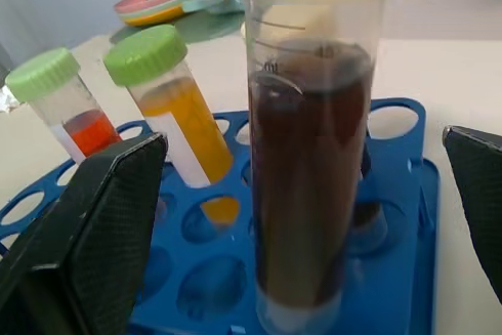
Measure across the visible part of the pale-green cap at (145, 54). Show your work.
True span ≈ 3.2 cm
Opposite edges: (109, 73), (180, 37)
Span in pixels = √((180 − 109)² + (73 − 37)²) = 80 px
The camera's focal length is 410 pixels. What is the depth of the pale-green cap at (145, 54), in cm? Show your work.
Depth = focal length × true span / span in pixels = 410 × 3.2 / 80 = 16.4 cm
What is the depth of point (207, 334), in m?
0.126
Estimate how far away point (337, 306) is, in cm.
11.6
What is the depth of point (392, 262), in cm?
12.5
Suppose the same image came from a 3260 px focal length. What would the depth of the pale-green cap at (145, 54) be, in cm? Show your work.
Depth = focal length × true span / span in pixels = 3260 × 3.2 / 80 = 130.4 cm
